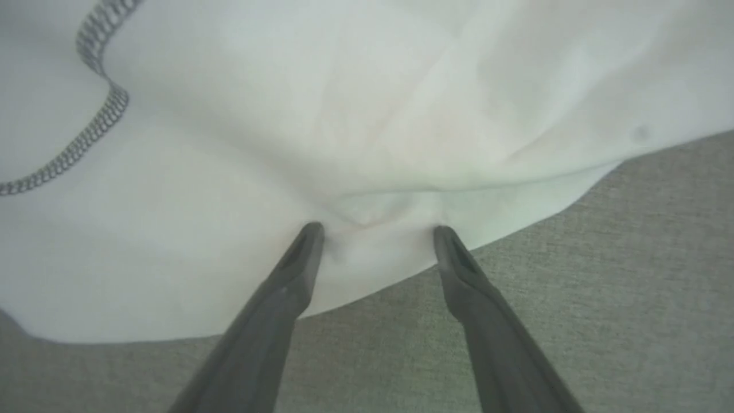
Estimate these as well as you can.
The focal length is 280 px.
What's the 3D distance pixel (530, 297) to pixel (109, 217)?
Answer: It comes to 6.2in.
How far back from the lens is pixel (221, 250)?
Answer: The depth is 4.2in.
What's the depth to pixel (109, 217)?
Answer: Approximately 4.1in.
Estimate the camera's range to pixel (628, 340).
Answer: About 3.9in from the camera.
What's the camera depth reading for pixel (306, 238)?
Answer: Its depth is about 3.8in.
